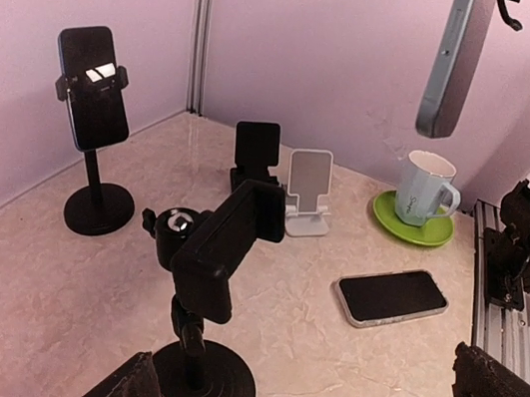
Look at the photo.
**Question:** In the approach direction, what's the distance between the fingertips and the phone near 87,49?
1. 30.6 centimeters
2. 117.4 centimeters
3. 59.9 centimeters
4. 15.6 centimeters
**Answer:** 1

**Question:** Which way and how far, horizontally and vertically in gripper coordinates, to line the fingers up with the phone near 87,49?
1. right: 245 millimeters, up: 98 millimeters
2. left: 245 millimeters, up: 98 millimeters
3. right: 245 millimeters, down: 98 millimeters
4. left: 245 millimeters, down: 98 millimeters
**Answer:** 2

